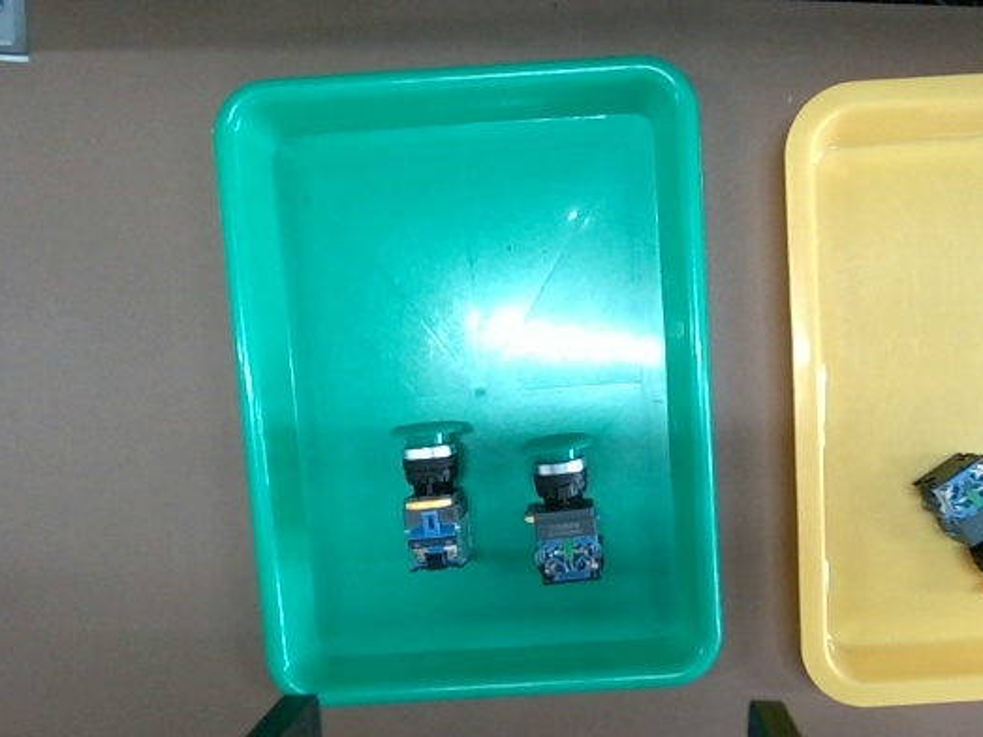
Operator: If the green tray at <468, 245> were moved to the right, would it end up farther from the gripper?
Robot: no
Operator: For the gripper to reach the green tray at <468, 245>, is the correct image-space direction down or up?
Robot: up
